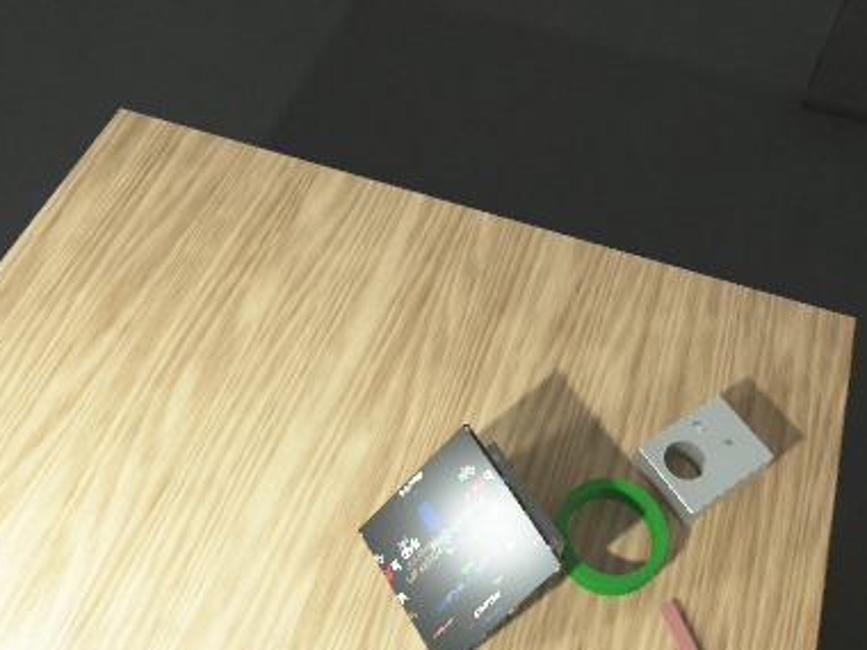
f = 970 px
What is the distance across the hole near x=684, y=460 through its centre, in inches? 1.4 inches
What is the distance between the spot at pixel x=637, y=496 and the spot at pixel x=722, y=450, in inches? 3.4 inches
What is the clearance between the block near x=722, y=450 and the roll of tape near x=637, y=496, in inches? 0.6 inches
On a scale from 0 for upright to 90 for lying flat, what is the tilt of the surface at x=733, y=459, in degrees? 89 deg
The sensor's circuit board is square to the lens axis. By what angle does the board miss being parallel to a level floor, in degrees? 31 deg
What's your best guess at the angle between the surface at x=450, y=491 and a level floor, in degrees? 40 deg
